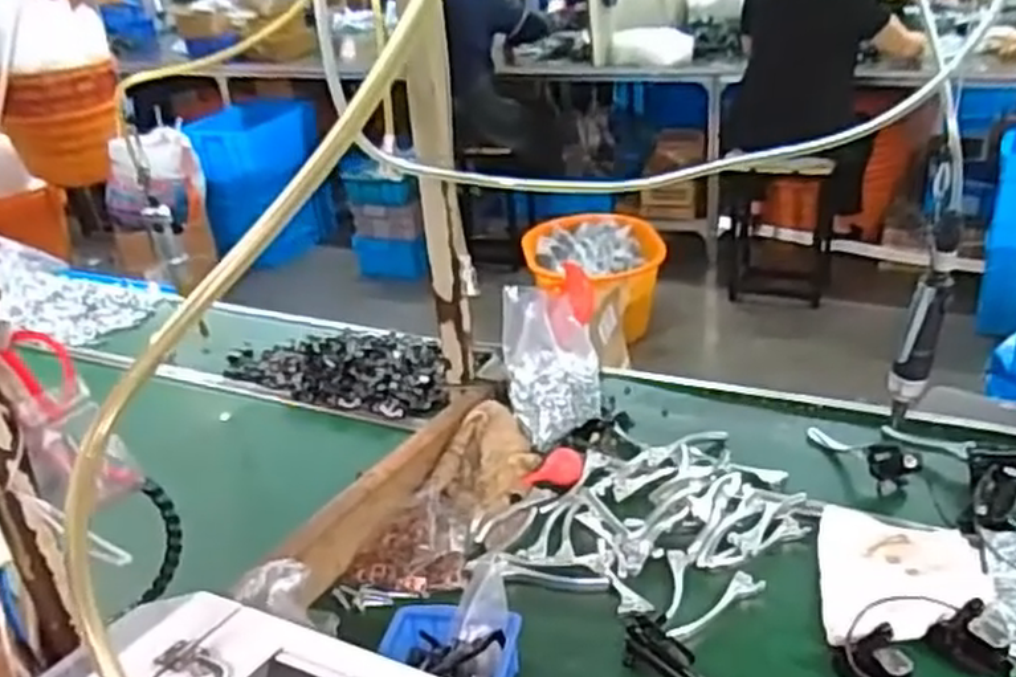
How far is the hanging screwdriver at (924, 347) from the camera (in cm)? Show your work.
Edge pixels: (936, 270), (895, 425)
True size across the line of sight ≈ 17.9 cm
Apparent size = √((936 - 895)² + (425 - 270)²) = 160 px
Focal length ≈ 940 px
Depth = focal length × true size / apparent size = 940 × 17.9 / 160 = 105.2 cm
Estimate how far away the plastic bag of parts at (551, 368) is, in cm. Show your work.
Edge pixels: (525, 286), (546, 450)
True size across the line of sight ≈ 23.4 cm
Apparent size = √((546 - 525)² + (450 - 286)²) = 165 px
Depth = focal length × true size / apparent size = 940 × 23.4 / 165 = 133.3 cm
